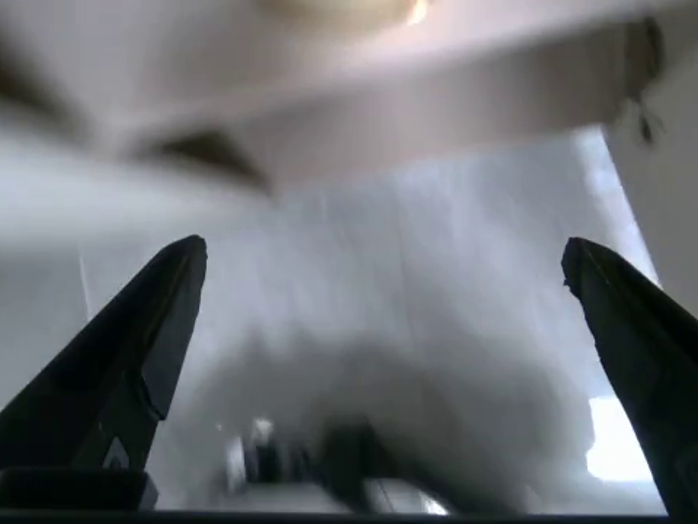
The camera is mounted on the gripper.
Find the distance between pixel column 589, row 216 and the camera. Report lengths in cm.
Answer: 60.4 cm
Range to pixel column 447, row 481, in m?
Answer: 0.675 m
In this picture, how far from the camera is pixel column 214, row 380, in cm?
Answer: 77.0 cm
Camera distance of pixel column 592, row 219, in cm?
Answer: 60.3 cm
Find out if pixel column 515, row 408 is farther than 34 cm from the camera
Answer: Yep
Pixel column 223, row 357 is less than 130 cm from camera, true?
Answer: Yep
